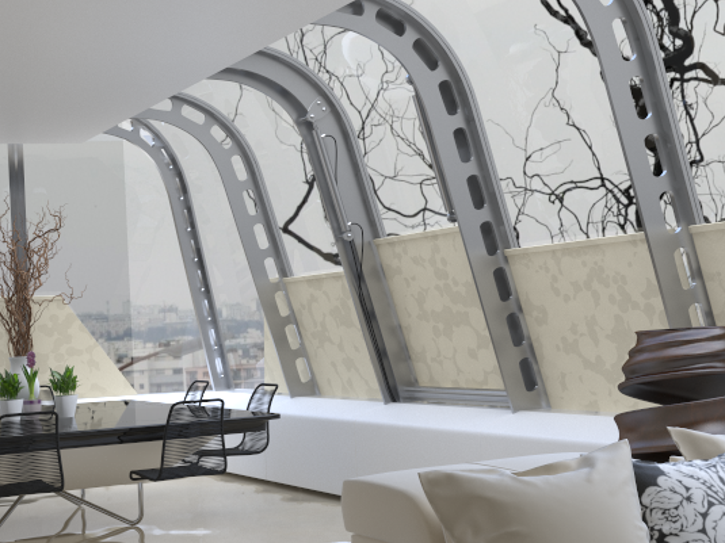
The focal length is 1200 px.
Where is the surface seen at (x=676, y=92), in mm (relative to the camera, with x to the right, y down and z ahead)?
(1548, -878, 5987)

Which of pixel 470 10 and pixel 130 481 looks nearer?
pixel 470 10

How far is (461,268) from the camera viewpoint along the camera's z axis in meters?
7.86

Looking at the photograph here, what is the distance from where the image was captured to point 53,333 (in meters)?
11.3

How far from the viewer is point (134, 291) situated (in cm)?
1149

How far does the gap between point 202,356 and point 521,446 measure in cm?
548

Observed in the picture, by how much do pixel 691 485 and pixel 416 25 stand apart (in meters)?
4.54

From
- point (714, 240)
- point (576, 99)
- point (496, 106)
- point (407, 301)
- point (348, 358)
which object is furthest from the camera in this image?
point (348, 358)

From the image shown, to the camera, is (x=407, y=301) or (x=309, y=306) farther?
(x=309, y=306)

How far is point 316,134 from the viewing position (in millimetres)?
8471

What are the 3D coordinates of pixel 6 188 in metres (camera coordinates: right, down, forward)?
(-3.24, -0.75, 10.94)

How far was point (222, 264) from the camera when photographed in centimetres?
1119

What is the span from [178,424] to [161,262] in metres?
4.66

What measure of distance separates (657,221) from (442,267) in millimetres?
2225

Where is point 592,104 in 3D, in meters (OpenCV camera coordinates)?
(1.23, -0.89, 6.50)

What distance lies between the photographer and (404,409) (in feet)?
27.7

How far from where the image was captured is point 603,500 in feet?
9.91

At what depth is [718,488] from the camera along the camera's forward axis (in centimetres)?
322

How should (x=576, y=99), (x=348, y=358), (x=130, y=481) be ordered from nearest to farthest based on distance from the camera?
(x=576, y=99), (x=130, y=481), (x=348, y=358)

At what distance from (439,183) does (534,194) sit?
61cm

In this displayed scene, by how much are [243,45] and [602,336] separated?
2.62 meters

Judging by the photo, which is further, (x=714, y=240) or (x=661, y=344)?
(x=714, y=240)

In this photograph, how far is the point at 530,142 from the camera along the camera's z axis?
276 inches
